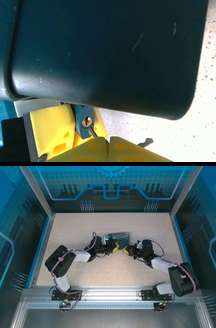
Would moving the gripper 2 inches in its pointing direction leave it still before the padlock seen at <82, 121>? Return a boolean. false
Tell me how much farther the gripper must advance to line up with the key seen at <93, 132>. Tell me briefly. Something like 1.3 inches.
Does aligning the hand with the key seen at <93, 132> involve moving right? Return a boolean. false
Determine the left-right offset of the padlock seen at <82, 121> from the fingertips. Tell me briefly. That's 0.7 inches to the left.
